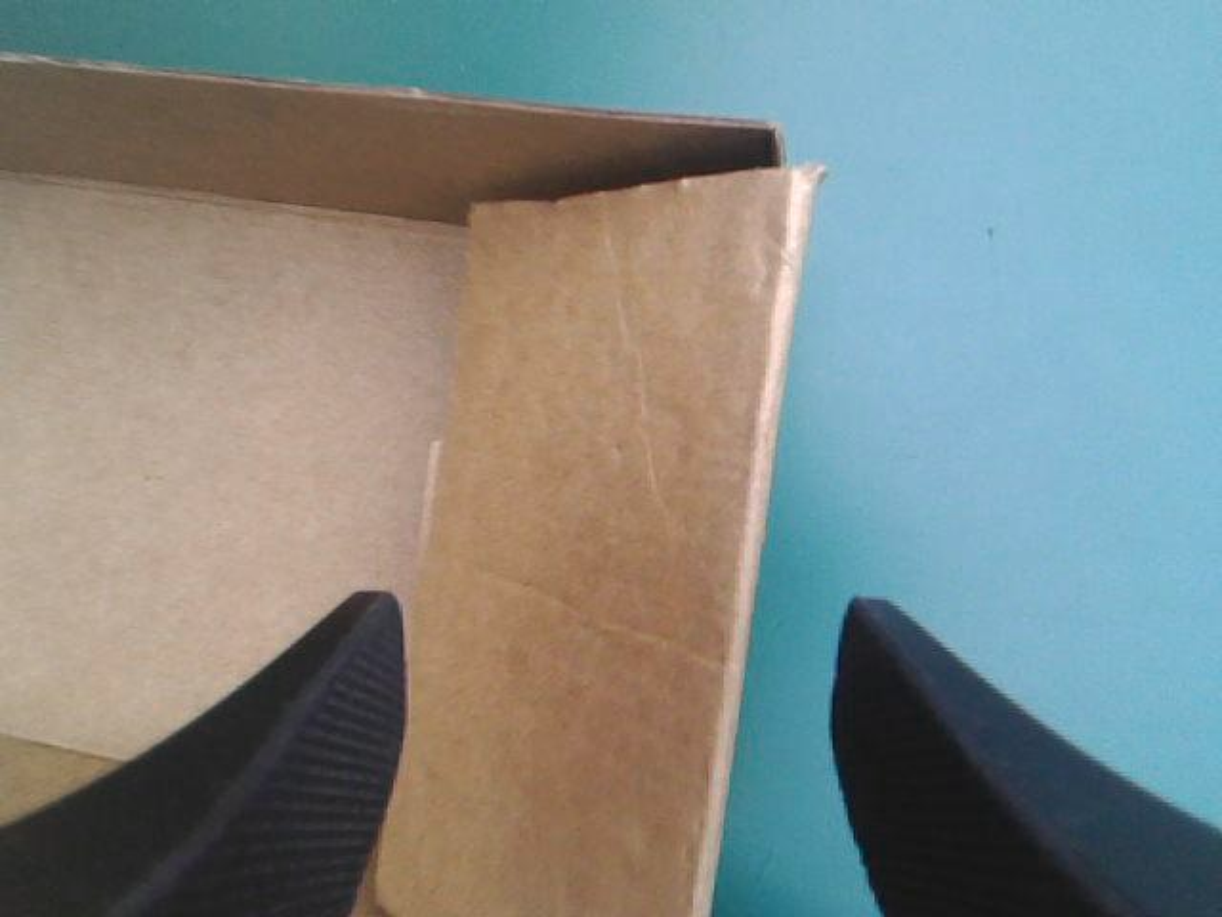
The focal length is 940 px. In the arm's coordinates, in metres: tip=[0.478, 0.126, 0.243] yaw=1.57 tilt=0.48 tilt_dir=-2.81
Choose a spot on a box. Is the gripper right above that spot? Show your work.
Box: pixel (443, 329)
Where the gripper would land: (699, 577)
Gap right in the picture ≈ -0.075 m
Gap up in the picture ≈ 0.070 m
Picture right, in the arm's axes = (cos(yaw), sin(yaw)) = (cos(1.57), sin(1.57)) = (0.001, 1.000)
Picture up, in the arm's axes = (-sin(yaw), cos(yaw)) = (-1.000, 0.001)
Move = gap right * picture right + gap up * picture up = -0.075 * (0.001, 1.000) + 0.070 * (-1.000, 0.001) = (-0.070, -0.075) m
Target = tip + move = (0.478, 0.126) + (-0.070, -0.075) = (0.408, 0.051) m
Distance to move = sqrt((-0.070)^2 + (-0.075)^2) = 0.103 m
Lined up (within 0.02 m)? 0.103 >= 0.02, so no
